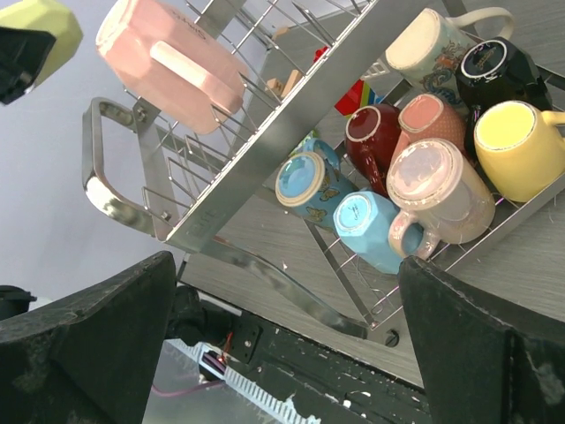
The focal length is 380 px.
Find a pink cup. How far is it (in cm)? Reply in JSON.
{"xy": [167, 59], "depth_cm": 28.6}
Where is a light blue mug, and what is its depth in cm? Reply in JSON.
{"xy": [312, 185], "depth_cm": 50.4}
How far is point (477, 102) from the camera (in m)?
0.418
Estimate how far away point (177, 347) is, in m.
0.824
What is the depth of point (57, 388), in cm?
7.6
